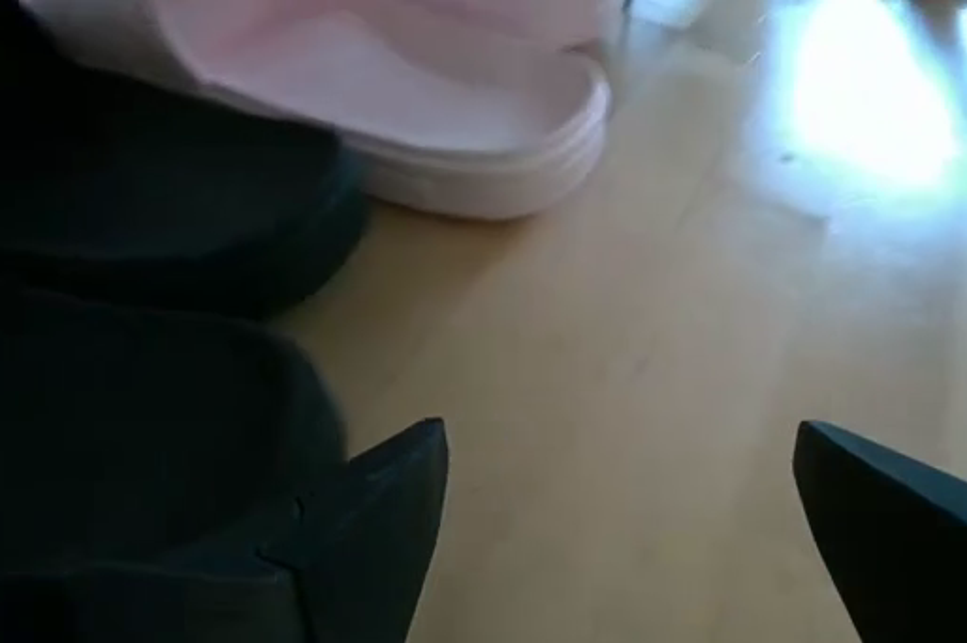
Query: Left or right: where is the black slides @ (113,376) relative to the jaws? Answer in a sentence.
Result: Relative to the gripper, the black slides @ (113,376) is on the left.
Query: How far is the black slides @ (113,376) beyond where the jaws currently end, along the gripper axis? Answer in a sentence.
Result: In the gripper's forward direction, the gap from the tips to the black slides @ (113,376) measures 3.5 centimetres.
